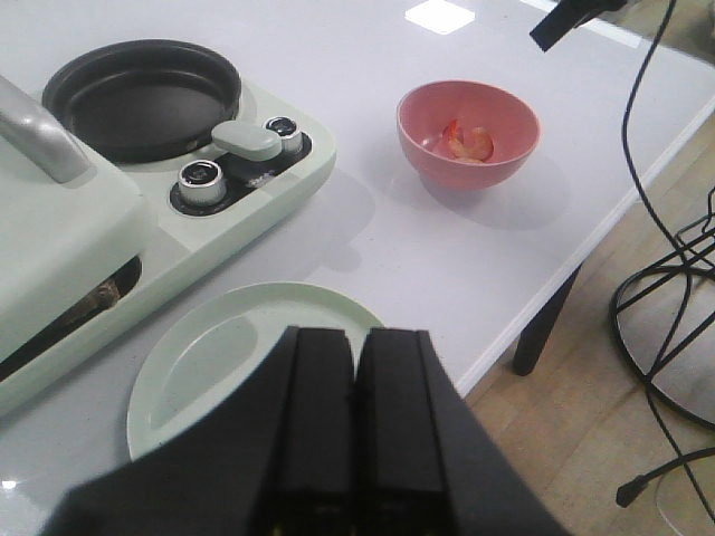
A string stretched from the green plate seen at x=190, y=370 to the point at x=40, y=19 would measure 0.570 metres.
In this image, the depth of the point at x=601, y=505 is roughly 1.143 metres.
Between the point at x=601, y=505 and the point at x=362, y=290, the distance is 0.992 metres.
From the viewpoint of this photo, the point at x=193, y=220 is 0.407 metres away.
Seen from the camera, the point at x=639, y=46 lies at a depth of 0.751 metres.
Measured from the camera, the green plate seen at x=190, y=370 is 0.385 metres away.
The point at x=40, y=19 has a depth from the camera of 0.704 metres.
